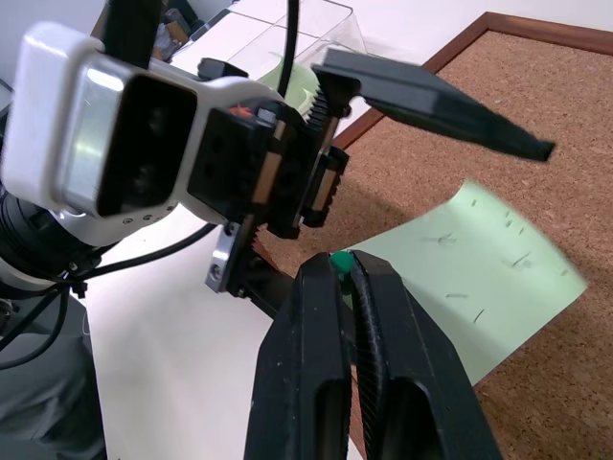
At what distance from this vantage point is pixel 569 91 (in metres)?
0.237

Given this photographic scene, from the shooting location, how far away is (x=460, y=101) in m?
0.099

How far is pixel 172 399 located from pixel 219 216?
0.560ft

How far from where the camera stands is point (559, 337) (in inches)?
6.55

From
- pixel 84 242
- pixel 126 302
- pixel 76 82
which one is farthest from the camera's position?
pixel 126 302

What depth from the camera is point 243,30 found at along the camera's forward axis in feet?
2.011

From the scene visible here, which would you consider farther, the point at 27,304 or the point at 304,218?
the point at 27,304

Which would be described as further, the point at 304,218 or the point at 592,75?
the point at 592,75

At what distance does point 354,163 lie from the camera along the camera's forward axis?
28.9 centimetres

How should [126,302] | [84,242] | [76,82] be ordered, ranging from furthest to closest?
[126,302]
[84,242]
[76,82]

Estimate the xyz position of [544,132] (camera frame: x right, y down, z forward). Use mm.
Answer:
(150, -60, 229)

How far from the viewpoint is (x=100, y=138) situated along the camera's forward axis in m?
0.089

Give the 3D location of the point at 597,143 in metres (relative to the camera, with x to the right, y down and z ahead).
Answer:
(0.167, -0.049, 0.209)

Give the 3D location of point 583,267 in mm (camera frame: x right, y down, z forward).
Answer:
(135, 18, 177)

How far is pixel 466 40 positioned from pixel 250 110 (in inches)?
10.04

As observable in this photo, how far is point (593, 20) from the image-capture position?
0.911 feet

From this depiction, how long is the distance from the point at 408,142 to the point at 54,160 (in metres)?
0.236

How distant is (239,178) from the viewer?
0.134m

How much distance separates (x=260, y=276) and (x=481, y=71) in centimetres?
24.4

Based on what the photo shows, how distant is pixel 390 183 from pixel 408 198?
20 mm

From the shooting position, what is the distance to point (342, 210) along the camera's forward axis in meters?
0.268

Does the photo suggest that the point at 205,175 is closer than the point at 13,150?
No

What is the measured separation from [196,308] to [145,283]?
79 millimetres
